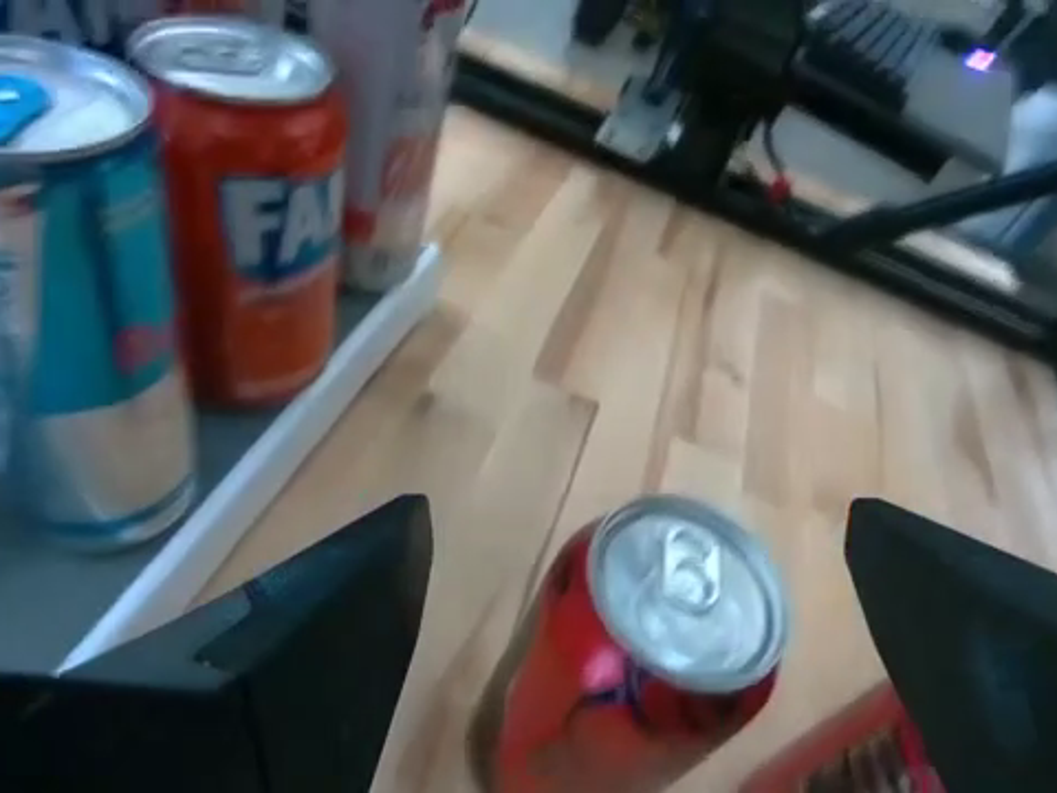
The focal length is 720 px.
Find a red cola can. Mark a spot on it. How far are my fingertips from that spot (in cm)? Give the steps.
Where the fingertips would meet: at (642, 528), depth ≈ 11.0 cm
Red cola can: at (637, 670), depth ≈ 16.0 cm
Ahead = object depth − fingertip depth = 16.0 − 11.0 = 5.0 cm
Right of the fingertips ≈ 0.4 cm
Down from the fingertips ≈ 4.1 cm
Distance = √(ahead² + right² + down²) = √(5.0² + 0.4² + 4.1²) = 6.5 cm
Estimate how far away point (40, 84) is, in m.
0.149
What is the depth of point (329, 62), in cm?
22.2
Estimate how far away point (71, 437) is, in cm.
18.0
